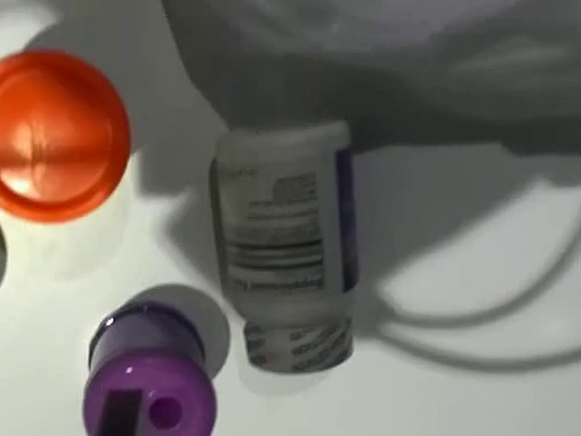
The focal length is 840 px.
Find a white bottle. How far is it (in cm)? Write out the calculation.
Location: (287, 221)
Endpoints: (276, 129), (296, 373)
Size in pixels = √((296 - 276)² + (373 - 129)²) = 245 px
Actual size ≈ 8.4 cm
Distance = focal length × actual size / size in pixels = 840 × 8.4 / 245 = 28.8 cm
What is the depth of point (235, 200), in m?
0.280
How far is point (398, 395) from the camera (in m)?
0.351
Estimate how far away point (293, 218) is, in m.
0.273
